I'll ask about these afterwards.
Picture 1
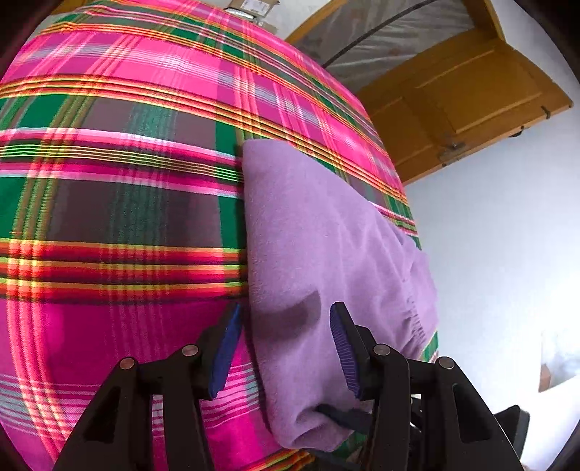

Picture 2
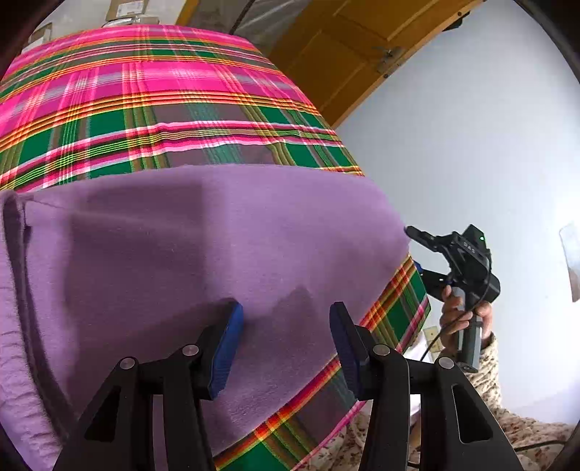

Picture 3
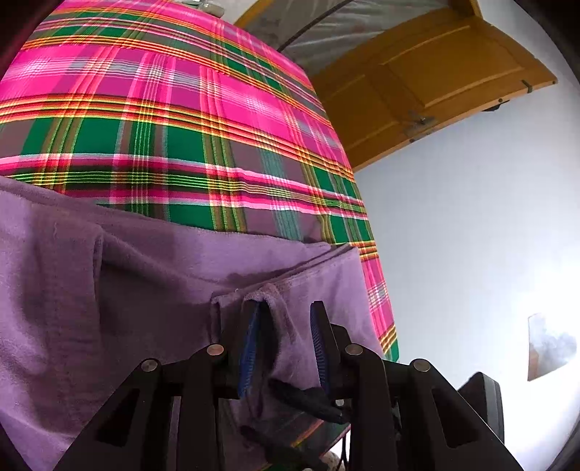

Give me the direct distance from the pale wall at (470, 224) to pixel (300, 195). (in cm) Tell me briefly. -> Estimated: 109.7cm.
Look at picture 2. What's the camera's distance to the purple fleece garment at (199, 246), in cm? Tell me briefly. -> Maybe 12.0cm.
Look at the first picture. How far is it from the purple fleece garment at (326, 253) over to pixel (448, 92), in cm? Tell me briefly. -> I get 153.1cm.
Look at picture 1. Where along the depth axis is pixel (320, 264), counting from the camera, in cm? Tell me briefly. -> 14.3cm from the camera.
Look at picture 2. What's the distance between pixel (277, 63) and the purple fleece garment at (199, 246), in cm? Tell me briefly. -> Around 175.8cm.
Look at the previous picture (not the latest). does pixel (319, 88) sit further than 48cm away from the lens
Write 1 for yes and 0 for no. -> 1
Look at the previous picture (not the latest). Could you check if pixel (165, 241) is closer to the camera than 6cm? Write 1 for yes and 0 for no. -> 0
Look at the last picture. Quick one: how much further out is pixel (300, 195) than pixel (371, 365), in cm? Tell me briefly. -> Estimated 18.3cm.
